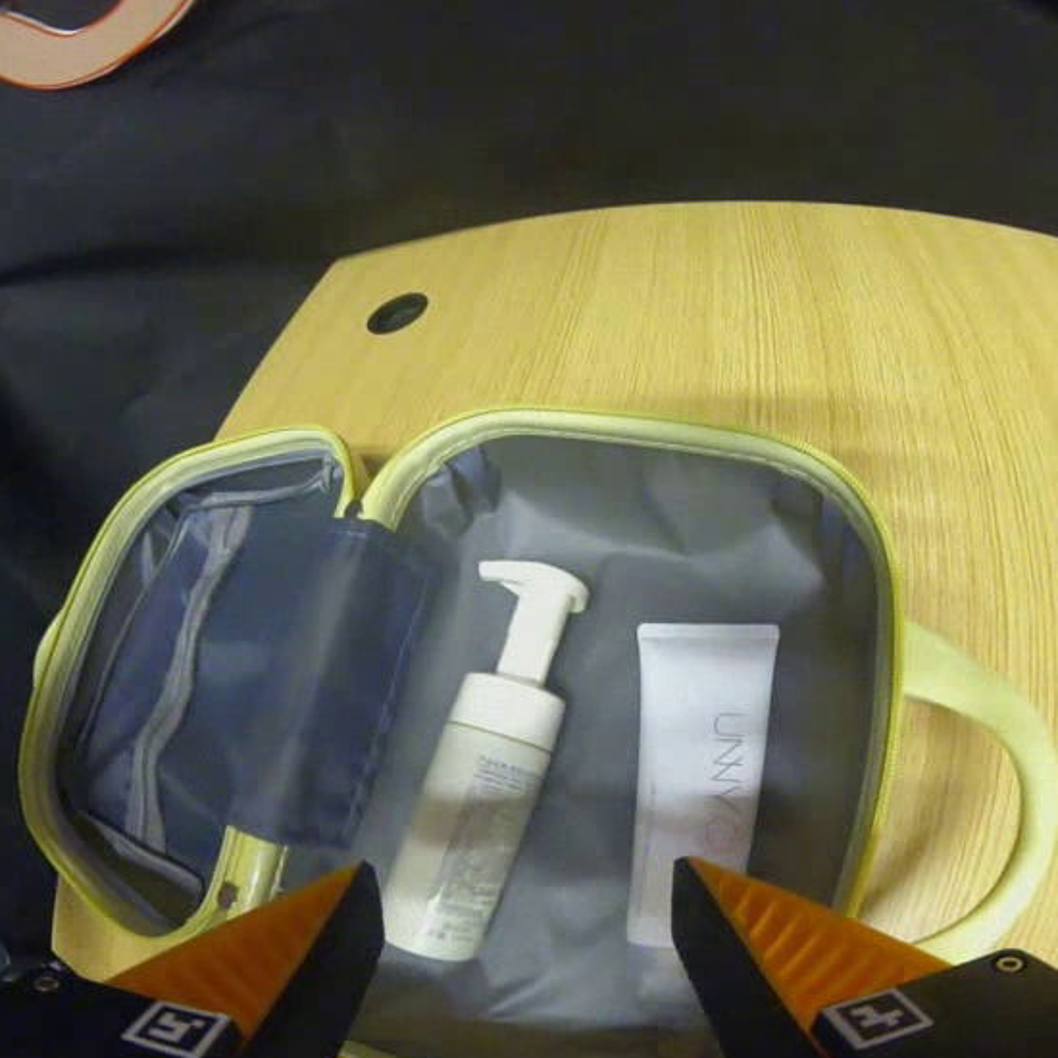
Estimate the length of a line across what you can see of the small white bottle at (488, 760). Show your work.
Actual span ≈ 4.9 cm
Opposite edges: (438, 746), (543, 777)
Apparent span = √((543 − 438)² + (777 − 746)²) = 109 px
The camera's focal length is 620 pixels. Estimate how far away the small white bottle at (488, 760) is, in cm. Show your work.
Depth = focal length × actual span ÷ apparent span = 620 × 4.9 ÷ 109 = 27.9 cm
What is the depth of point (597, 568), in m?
0.30
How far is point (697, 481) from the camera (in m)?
0.26
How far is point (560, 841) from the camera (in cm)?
26.5
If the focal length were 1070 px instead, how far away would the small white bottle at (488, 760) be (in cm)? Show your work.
Depth = focal length × actual span ÷ apparent span = 1070 × 4.9 ÷ 109 = 48.1 cm
